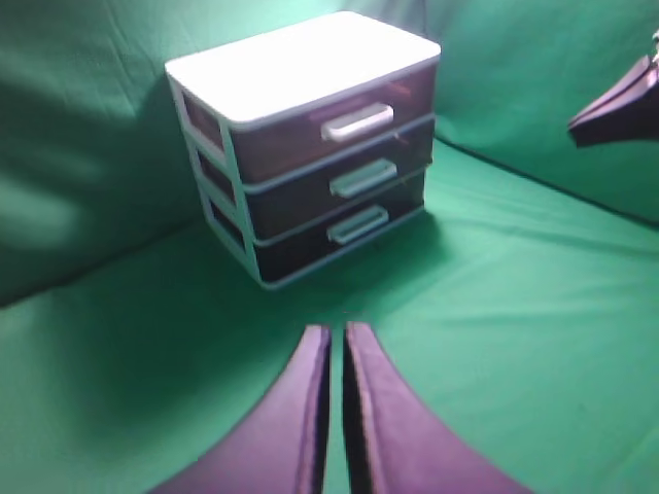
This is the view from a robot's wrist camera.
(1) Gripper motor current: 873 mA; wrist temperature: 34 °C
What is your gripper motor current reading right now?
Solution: My gripper motor current reads 873 mA.
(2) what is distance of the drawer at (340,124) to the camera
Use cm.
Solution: 66.7 cm
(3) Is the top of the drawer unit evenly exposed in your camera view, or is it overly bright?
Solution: It is overly bright, with the top looking washed out by the light.
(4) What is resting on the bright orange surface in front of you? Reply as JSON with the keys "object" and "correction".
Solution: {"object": "a small drawer unit", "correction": "The surface is green, not orange."}
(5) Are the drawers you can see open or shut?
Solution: All of the drawers appear to be shut.
